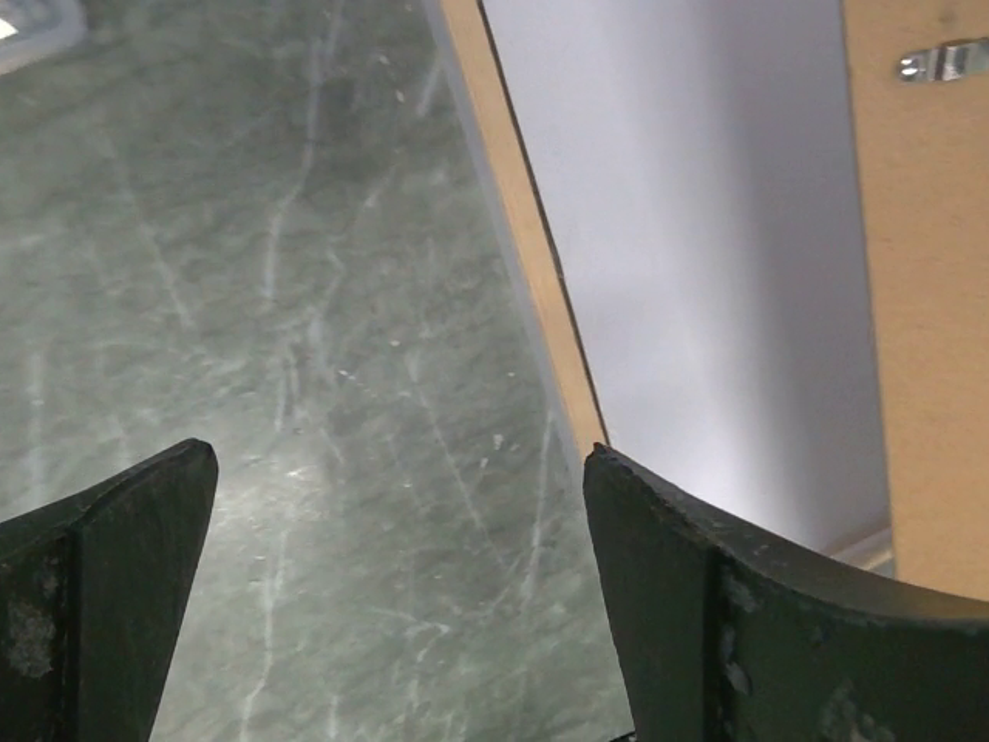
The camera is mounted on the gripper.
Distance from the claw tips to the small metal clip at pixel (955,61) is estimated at 16.8cm.
